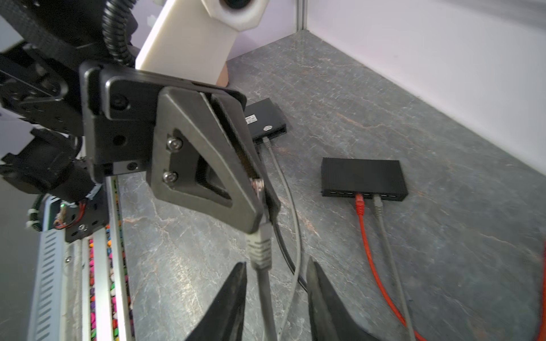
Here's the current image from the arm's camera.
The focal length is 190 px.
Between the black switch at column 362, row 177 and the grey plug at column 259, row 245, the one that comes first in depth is the grey plug.
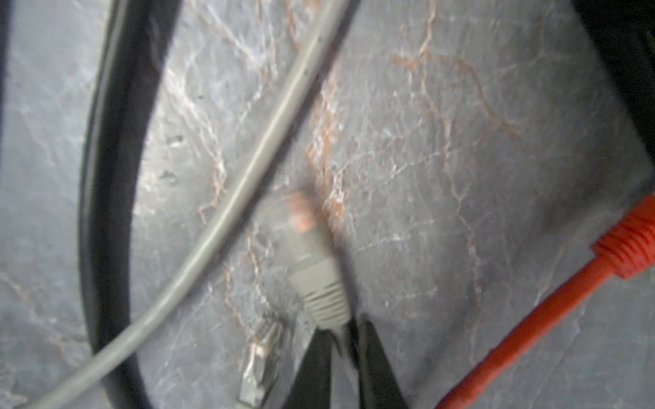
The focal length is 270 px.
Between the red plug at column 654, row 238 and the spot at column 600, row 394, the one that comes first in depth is the red plug at column 654, row 238.
